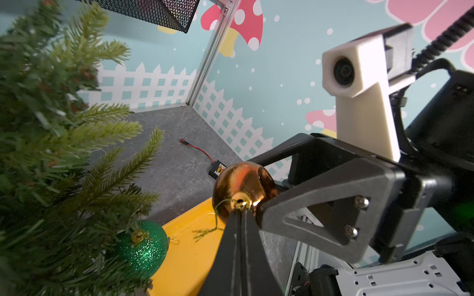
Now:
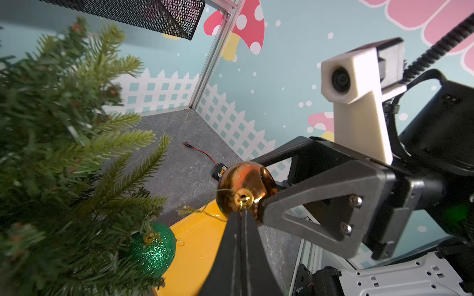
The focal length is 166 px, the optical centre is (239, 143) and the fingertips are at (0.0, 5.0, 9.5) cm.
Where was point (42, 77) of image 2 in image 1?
[8, 57]
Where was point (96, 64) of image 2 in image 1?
[75, 47]
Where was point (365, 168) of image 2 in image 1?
[372, 167]
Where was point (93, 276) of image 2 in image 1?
[76, 278]
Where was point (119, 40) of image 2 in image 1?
[102, 22]
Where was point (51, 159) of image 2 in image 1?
[23, 151]
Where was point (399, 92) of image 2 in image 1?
[407, 83]
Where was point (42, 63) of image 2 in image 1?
[6, 41]
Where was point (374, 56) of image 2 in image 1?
[380, 44]
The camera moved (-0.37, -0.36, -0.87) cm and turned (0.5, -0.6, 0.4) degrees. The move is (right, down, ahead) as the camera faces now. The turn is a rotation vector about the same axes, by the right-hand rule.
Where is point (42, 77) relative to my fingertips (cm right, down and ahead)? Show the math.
Match in image 1: (8, 57)
Lens distortion: small
Without the rotation = (8, 57) rotated by (-0.5, 0.6, -0.4) degrees = (13, 62)
Disparity in x = 13 - 42 = -29 px
Pixels from centre = 13 - 239 = -226 px
Depth = (focal length * move right - pixels from centre * move ahead) / disparity = (166 * (-0.37) - (-226) * (-0.87)) / (-29) = (-61.42 - 196.62) / (-29) = -258.04 / (-29) = 8.9 cm
Right of the camera ≈ -10.6 cm
Down from the camera ≈ -3.3 cm
Offset = (right, down, depth) - fingertips = (-10.6, -3.3, 8.9) - (0.0, 5.0, 9.5) = (-10.6, -8.3, -0.6) cm
Between the fingers? no
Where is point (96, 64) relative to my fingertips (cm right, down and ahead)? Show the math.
Match in image 1: (75, 47)
Lens distortion: small
Without the rotation = (75, 47) rotated by (-0.5, 0.6, -0.4) degrees = (79, 51)
Disparity in x = 79 - 96 = -17 px
Pixels from centre = 79 - 239 = -160 px
Depth = (focal length * move right - pixels from centre * move ahead) / disparity = (166 * (-0.37) - (-160) * (-0.87)) / (-17) = (-61.42 - 139.2) / (-17) = -200.62 / (-17) = 11.8 cm
Right of the camera ≈ -10.2 cm
Down from the camera ≈ -5.3 cm
Offset = (right, down, depth) - fingertips = (-10.2, -5.3, 11.8) - (0.0, 5.0, 9.5) = (-10.2, -10.3, 2.3) cm
Between the fingers? no
